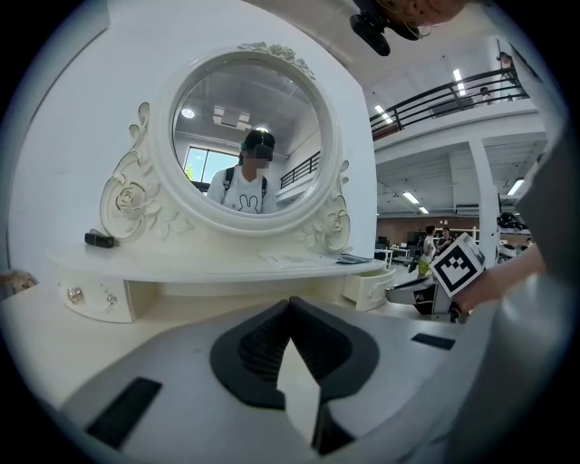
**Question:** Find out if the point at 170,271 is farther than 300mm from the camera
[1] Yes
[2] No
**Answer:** [2]

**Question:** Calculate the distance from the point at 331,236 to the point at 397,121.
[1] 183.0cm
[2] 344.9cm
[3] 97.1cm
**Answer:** [2]

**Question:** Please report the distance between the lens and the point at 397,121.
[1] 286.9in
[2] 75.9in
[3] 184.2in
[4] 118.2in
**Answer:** [2]

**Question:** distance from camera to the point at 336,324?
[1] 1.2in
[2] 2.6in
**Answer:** [2]

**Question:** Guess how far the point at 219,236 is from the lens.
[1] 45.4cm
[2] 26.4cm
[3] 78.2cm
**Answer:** [2]

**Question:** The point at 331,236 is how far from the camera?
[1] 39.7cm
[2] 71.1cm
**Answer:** [1]

